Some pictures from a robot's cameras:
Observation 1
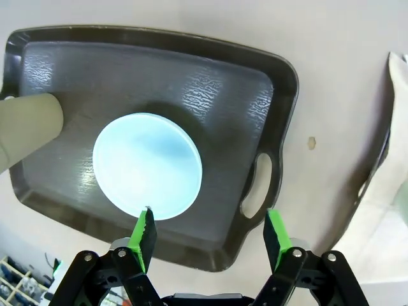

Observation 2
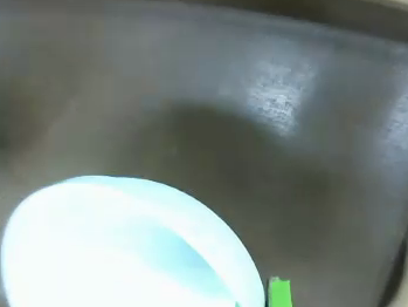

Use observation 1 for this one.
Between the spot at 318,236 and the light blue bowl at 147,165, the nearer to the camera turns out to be the light blue bowl at 147,165.
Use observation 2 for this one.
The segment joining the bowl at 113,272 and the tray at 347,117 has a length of 0.13 m.
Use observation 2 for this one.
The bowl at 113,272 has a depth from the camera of 0.17 m.
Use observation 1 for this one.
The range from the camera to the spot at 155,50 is 0.23 m.
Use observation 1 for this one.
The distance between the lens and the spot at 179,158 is 0.21 m.
